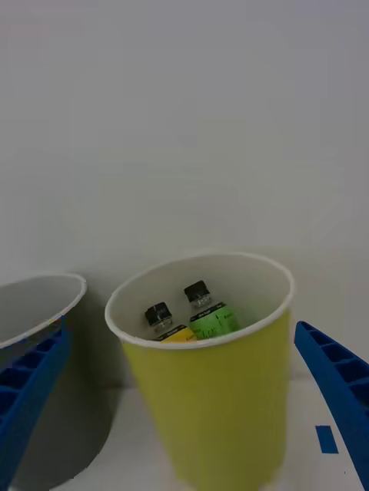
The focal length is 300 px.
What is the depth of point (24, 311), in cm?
46.0
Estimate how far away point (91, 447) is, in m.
0.412
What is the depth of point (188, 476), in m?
0.347
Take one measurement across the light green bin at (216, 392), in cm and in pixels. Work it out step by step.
True span ≈ 16.7 cm
Edge pixels: (132, 372), (289, 372)
Span in pixels = 289 - 132 = 157 px
